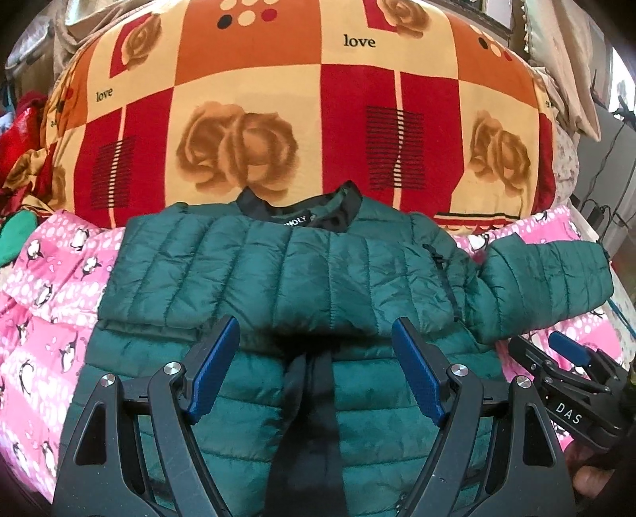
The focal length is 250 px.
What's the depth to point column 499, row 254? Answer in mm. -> roughly 277 mm
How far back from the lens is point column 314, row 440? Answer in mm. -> roughly 143 mm
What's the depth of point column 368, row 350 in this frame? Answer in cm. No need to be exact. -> roughly 21 cm
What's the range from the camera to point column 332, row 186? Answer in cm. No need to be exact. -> roughly 36 cm
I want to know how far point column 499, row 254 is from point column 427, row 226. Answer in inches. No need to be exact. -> roughly 5 in
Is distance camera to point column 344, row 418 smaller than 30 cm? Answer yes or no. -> yes
